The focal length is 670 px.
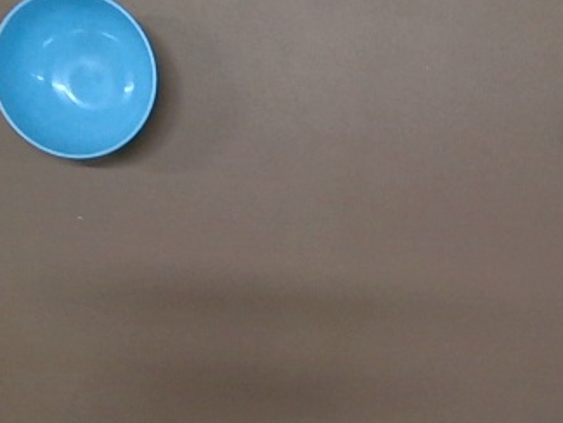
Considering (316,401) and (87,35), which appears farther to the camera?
(316,401)

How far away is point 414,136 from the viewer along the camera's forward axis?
0.617 meters

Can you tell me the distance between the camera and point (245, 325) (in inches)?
25.28

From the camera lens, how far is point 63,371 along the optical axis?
0.654 meters

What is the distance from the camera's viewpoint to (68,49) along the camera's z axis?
1.973 ft

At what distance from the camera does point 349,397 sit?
25.48 inches

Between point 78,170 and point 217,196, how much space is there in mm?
128

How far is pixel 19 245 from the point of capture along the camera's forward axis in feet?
2.102

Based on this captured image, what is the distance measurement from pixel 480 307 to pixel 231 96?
1.007ft

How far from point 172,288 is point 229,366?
94 millimetres

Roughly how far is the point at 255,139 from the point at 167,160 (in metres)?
0.083

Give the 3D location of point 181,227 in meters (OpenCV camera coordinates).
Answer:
(-0.092, 0.017, 0.633)

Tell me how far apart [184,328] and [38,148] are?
20.7cm

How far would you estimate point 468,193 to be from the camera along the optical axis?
24.43 inches

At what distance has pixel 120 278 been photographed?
0.641 metres

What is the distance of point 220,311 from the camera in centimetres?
64.2

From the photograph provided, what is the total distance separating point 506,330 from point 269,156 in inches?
11.14

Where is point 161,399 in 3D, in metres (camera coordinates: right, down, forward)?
(-0.117, 0.185, 0.654)

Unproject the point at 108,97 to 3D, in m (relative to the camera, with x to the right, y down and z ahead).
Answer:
(-0.151, -0.098, 0.610)

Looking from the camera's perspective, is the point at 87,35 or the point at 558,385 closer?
the point at 87,35
